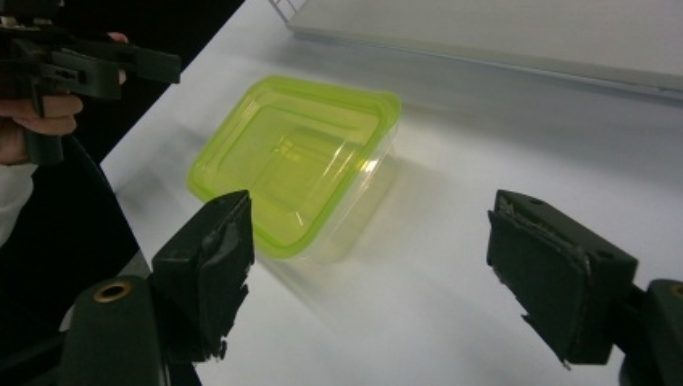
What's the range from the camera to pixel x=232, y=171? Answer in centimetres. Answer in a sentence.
From the viewpoint of this photo, pixel x=232, y=171 is 25.5 cm away.

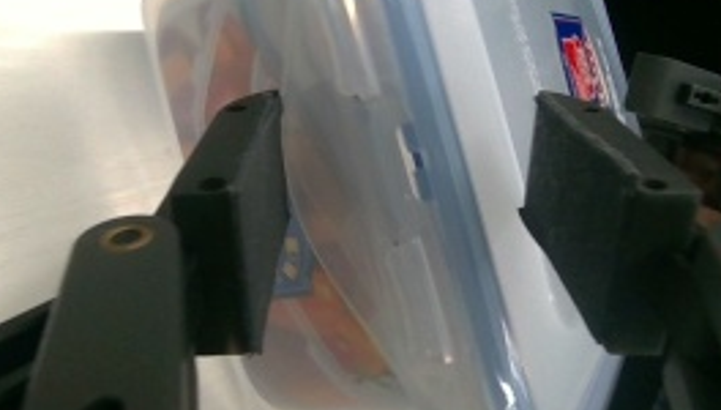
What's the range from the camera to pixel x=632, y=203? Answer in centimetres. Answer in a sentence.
From the viewpoint of this photo, pixel x=632, y=203 is 7.9 cm away.

